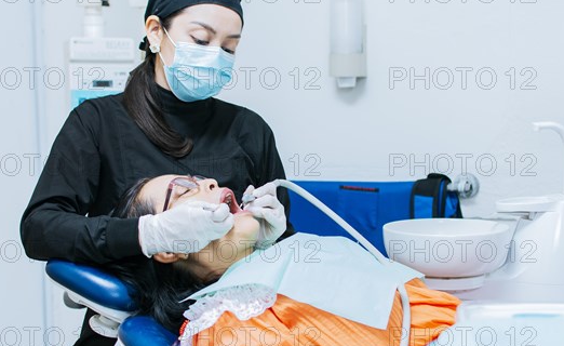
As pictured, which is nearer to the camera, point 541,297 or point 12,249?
point 541,297

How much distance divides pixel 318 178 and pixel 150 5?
962mm

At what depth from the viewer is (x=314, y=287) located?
1321mm

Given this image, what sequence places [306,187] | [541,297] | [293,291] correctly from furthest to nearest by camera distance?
1. [306,187]
2. [541,297]
3. [293,291]

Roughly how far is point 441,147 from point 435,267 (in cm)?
78

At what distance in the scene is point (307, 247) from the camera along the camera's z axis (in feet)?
4.85

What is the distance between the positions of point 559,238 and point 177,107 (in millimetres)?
988

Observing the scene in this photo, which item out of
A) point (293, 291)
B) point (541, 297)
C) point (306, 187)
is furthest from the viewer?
point (306, 187)

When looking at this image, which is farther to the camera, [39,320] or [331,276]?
[39,320]

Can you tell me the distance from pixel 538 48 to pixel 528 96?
5.9 inches

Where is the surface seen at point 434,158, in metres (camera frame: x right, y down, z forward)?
(0.51, -0.05, 2.35)

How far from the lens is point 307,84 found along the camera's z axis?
2.52 metres

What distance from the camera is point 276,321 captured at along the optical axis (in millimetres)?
1301

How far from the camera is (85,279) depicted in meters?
1.40

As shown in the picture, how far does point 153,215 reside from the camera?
1.44 m

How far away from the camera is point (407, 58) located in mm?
2362

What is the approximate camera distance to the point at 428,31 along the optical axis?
2.33 m

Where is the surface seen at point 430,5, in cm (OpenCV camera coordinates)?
(49, -55, 232)

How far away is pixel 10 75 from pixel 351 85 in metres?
1.24

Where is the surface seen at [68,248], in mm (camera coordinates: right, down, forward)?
(-442, 156, 1460)

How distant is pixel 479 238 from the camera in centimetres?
161

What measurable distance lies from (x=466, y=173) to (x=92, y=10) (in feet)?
4.30
